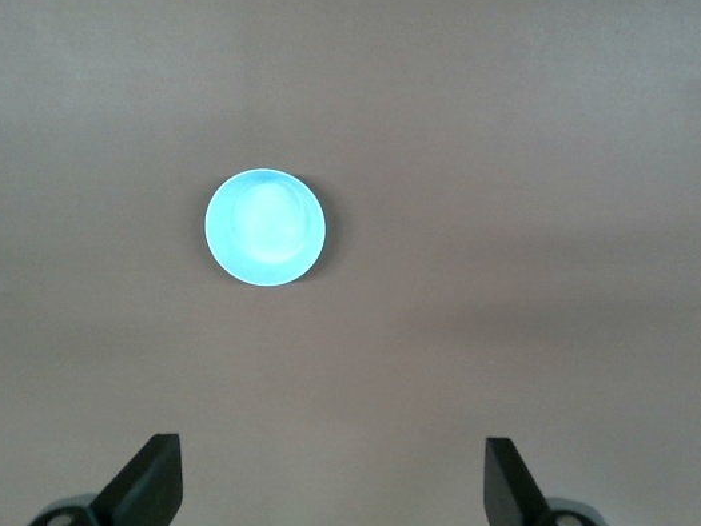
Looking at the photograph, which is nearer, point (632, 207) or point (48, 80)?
point (48, 80)

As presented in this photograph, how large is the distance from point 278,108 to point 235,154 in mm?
66

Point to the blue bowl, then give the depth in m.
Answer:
(265, 228), 0.563 m

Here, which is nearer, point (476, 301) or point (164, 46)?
point (164, 46)

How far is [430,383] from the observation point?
0.613 meters

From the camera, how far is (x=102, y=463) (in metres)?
0.630

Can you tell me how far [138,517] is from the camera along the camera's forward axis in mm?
124

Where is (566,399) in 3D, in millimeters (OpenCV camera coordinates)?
(265, 167, 620)

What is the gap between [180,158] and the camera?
54.9cm

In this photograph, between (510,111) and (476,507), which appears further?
(476,507)

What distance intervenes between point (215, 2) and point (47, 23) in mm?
167

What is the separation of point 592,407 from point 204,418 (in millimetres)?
470

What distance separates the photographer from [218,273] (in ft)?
1.897

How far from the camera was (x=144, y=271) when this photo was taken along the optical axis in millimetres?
577

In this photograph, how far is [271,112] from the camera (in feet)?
1.771

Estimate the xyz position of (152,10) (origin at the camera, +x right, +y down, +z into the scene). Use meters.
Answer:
(-0.195, -0.251, 0.515)

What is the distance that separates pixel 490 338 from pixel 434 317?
7.3 cm

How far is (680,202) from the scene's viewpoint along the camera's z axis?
566 millimetres
